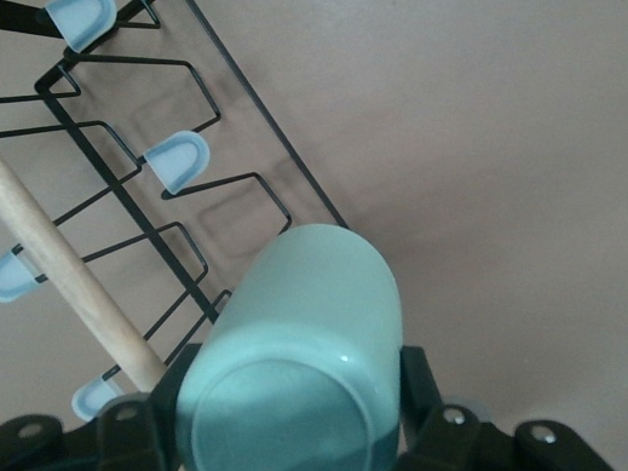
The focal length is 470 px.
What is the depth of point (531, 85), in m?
0.313
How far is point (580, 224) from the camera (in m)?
0.332
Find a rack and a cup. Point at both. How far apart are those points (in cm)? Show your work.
Rack: pixel (165, 147), depth ≈ 18.9 cm
Cup: pixel (298, 366), depth ≈ 11.3 cm
Difference in the image plane ≈ 8.6 cm
Depth difference = 18.9 − 11.3 = 7.6 cm
Total distance = √(difference in the image plane² + depth difference²) = √(8.6² + 7.6²) = 11.5 cm
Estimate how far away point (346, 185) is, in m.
0.342
